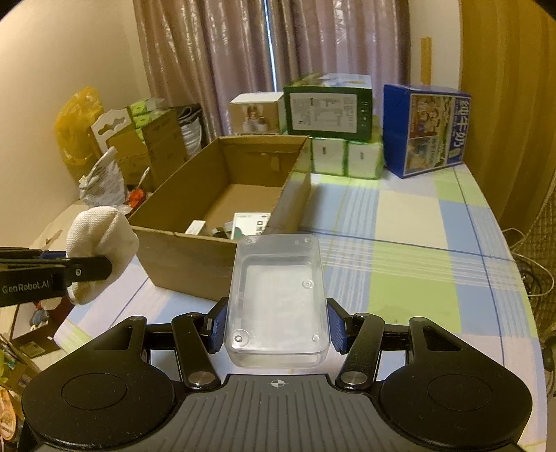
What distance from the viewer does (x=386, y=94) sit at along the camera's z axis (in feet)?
1.694

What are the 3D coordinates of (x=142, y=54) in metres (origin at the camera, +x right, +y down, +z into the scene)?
(-1.032, -1.435, 1.421)

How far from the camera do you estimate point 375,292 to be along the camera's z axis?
36.7 cm

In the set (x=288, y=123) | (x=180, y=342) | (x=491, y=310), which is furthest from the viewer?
(x=288, y=123)

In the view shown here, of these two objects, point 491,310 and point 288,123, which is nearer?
point 491,310

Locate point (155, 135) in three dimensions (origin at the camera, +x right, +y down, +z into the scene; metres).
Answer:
(-0.639, -0.556, 1.183)

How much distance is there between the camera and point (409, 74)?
44.57 inches

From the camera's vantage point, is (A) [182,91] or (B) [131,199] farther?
(A) [182,91]

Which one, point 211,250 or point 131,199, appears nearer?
point 211,250

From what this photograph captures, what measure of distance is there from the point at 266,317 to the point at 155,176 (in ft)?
4.333

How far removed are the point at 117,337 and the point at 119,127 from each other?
1722 millimetres

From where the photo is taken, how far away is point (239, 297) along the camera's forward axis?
13.1 cm

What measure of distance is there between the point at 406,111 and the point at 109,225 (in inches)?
23.50

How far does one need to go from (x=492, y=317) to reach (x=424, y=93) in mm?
488

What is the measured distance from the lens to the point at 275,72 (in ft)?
4.472

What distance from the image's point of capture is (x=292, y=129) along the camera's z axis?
591mm

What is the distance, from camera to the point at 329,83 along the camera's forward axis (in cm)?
51.3

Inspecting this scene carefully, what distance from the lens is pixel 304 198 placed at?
52.1cm

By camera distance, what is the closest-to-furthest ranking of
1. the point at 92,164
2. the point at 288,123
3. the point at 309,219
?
the point at 309,219
the point at 288,123
the point at 92,164

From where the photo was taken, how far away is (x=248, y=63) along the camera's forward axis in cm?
137.2

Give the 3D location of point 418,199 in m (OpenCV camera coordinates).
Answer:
(0.325, -0.096, 0.529)

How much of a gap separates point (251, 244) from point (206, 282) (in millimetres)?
217

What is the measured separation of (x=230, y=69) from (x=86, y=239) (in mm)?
1698
